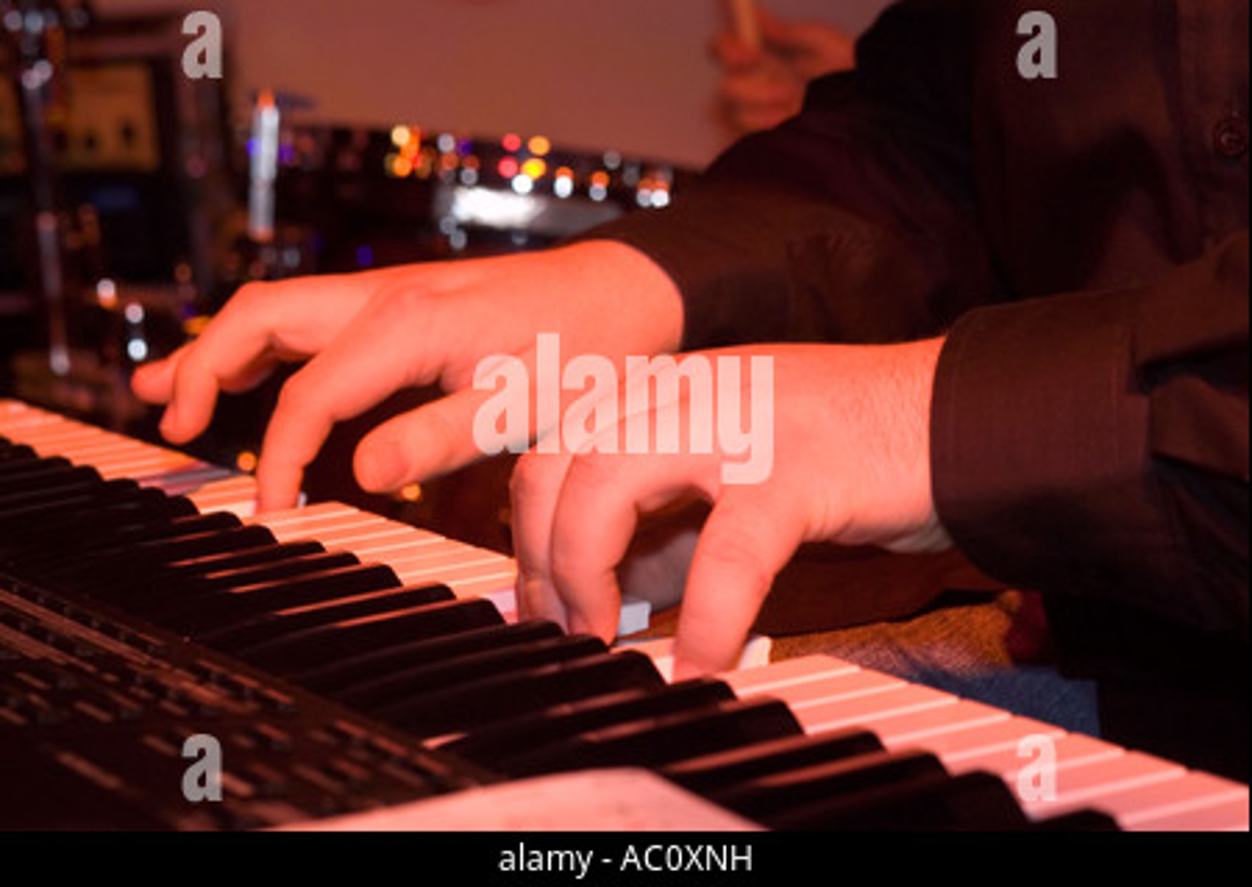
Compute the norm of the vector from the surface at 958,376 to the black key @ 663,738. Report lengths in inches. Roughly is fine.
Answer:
7
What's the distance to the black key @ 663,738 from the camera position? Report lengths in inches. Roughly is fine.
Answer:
28
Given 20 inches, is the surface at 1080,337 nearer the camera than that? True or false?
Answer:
False
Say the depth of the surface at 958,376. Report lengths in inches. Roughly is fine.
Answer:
33
